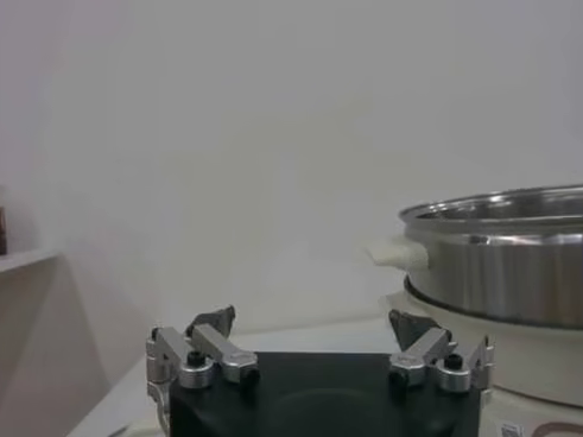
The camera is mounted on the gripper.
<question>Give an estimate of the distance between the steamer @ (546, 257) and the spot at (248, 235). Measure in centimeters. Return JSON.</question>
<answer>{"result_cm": 53.4}</answer>
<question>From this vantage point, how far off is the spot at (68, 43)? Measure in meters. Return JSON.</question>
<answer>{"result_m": 0.697}</answer>
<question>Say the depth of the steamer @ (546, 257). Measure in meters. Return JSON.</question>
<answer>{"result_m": 0.248}</answer>
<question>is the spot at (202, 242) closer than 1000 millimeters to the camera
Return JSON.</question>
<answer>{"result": true}</answer>
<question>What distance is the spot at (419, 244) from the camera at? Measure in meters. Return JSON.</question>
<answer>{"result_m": 0.338}</answer>
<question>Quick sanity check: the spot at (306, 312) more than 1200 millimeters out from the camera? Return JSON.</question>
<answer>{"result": false}</answer>
